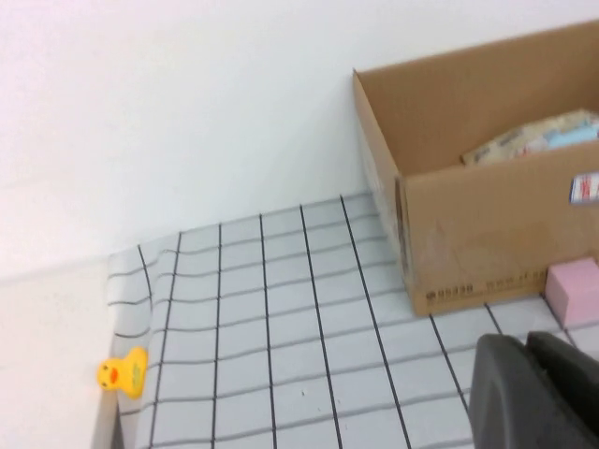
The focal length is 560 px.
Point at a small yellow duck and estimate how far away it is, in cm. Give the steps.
Location: (123, 375)
Opposite edges: (98, 366), (145, 374)
Span in the image = sqrt((145 - 98)^2 + (374 - 366)^2) = 48 px
Physical span: about 4.4 cm
Depth = focal length * physical span / span in the image = 560 * 4.4 / 48 = 51.3 cm
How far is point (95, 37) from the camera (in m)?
0.538
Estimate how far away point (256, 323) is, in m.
0.538
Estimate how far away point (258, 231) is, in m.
0.651
